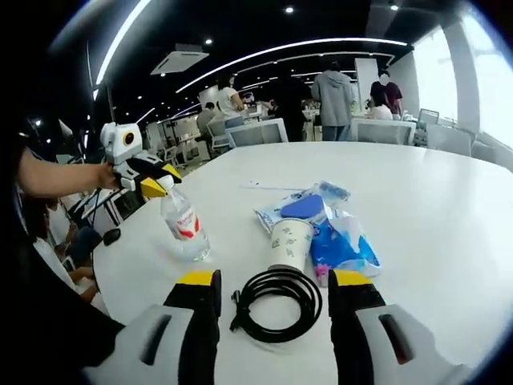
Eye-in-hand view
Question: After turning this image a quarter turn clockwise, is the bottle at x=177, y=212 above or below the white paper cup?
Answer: Above.

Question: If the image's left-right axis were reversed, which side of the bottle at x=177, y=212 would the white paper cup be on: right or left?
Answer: Left.

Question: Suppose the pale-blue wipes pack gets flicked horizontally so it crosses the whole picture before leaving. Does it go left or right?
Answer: Left.

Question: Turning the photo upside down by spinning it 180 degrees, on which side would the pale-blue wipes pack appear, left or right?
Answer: Left.

